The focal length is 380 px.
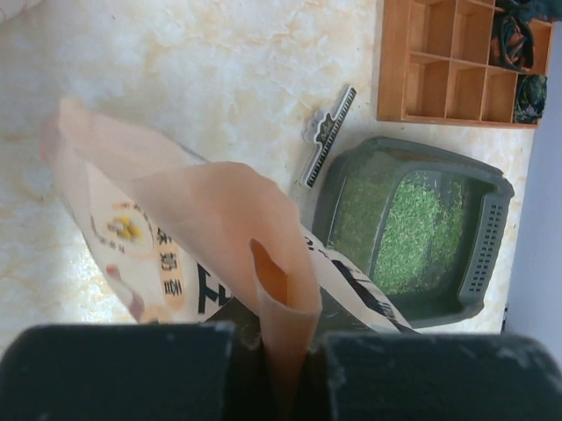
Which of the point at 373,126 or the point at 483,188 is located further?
the point at 483,188

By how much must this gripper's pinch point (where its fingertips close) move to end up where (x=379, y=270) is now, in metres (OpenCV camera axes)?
(0.154, 0.075, 0.446)

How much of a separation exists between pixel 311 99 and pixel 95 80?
0.252 meters

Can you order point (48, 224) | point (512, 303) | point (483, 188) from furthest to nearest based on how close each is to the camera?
point (512, 303) > point (483, 188) > point (48, 224)

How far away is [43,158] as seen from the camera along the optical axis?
1.185 feet

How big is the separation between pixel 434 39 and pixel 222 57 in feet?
1.066

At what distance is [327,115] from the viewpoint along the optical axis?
487 mm

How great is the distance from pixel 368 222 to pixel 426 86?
0.271m

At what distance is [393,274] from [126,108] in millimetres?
461

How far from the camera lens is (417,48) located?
0.552 meters

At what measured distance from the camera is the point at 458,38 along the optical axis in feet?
1.930

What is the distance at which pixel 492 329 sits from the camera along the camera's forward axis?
0.798 m

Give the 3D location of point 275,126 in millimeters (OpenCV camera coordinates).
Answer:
(-7, -104, 474)

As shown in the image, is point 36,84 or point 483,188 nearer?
point 36,84

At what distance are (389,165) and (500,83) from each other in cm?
36.1

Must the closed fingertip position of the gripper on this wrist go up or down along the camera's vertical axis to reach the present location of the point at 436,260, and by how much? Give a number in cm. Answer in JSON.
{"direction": "down", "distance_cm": 6.8}

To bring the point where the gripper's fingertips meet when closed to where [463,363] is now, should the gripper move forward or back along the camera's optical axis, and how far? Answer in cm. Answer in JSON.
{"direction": "back", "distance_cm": 11.6}

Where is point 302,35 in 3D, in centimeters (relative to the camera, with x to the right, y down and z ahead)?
(2.7, -21.8, 47.0)

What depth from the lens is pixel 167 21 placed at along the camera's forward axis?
393 millimetres

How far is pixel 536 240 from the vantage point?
821mm

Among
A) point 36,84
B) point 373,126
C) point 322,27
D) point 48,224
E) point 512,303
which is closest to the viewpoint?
point 36,84

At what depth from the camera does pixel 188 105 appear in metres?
0.418

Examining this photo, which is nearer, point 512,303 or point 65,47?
point 65,47

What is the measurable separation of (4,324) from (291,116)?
38.4 cm

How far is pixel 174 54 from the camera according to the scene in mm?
402

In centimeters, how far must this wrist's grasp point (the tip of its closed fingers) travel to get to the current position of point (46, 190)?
31.9

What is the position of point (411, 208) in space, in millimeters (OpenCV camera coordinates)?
(210, -3, 608)
